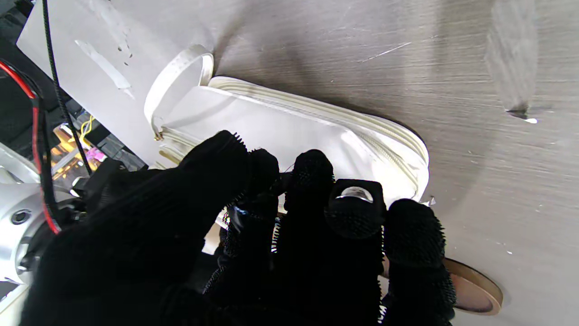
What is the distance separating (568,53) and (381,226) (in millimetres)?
109

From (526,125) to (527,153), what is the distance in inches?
0.82

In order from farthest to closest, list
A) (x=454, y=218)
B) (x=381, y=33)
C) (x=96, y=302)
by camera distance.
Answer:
(x=454, y=218), (x=381, y=33), (x=96, y=302)

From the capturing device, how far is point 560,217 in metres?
0.159

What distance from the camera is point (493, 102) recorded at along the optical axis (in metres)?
0.130

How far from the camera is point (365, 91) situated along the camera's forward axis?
17.0 centimetres

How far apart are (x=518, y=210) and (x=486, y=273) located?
0.122 meters

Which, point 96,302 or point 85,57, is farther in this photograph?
point 85,57

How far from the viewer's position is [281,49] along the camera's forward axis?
0.600 feet

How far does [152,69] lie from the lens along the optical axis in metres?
0.325

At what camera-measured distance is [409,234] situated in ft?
0.287

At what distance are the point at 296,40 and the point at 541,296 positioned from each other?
323 millimetres

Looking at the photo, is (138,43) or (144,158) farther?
(144,158)

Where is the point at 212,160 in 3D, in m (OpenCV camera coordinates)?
(-0.023, -0.004, 0.081)

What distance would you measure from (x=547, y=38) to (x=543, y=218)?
0.423ft

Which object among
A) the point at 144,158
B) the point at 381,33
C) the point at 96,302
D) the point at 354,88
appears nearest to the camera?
the point at 96,302

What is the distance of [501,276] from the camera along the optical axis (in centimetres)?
24.4

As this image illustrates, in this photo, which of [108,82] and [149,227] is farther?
[108,82]

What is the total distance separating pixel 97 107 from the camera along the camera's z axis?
27.46 inches

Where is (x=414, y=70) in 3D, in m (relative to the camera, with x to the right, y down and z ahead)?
(0.075, -0.058, 0.141)

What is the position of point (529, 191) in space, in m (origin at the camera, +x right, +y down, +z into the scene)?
(0.159, 0.012, 0.157)

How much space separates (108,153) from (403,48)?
2413 mm

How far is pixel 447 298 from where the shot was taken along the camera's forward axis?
8.9 centimetres
